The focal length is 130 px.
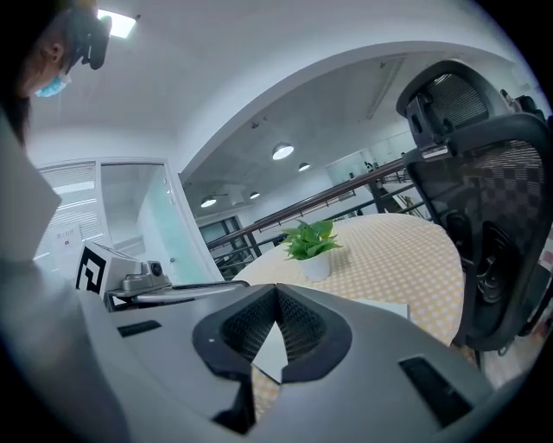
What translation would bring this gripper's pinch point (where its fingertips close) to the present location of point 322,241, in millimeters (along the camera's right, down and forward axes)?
(147, 13, 264)

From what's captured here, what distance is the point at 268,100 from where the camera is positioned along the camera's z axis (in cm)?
110.8

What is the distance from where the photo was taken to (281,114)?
8.806ft

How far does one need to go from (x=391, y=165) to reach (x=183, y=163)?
95.88 inches

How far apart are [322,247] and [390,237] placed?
0.949 ft

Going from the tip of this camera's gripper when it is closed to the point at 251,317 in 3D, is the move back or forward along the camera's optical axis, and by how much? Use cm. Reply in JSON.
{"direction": "back", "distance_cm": 3.7}

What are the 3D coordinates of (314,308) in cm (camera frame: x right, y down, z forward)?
(2.2, 5.1, 6.5)

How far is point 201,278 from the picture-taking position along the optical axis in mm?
1637

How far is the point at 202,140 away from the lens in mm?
1377

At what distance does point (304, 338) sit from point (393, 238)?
1.687ft

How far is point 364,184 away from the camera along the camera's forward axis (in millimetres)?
935

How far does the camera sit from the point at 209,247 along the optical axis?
1846mm

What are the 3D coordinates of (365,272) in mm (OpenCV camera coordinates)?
(257, 151, 316)

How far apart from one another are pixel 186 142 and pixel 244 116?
0.990m

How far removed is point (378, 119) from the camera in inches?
129.40

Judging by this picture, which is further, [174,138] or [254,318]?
[174,138]

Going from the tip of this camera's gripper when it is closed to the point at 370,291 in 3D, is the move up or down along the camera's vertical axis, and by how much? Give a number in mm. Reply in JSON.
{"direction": "down", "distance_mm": 118}

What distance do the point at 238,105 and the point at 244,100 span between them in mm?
87

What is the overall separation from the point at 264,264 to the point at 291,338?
698 millimetres

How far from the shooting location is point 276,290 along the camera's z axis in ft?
0.326

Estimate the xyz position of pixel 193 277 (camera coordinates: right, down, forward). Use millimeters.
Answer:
(-1272, 892, 1720)

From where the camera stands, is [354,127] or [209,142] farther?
[354,127]

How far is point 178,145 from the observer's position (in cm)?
159.2

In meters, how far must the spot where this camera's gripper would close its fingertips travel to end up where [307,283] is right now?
0.355

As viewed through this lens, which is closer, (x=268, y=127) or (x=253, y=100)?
(x=253, y=100)

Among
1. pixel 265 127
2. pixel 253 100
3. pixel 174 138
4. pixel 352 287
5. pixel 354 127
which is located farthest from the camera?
pixel 354 127

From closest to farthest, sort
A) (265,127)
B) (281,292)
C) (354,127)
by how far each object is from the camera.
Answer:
(281,292) → (265,127) → (354,127)
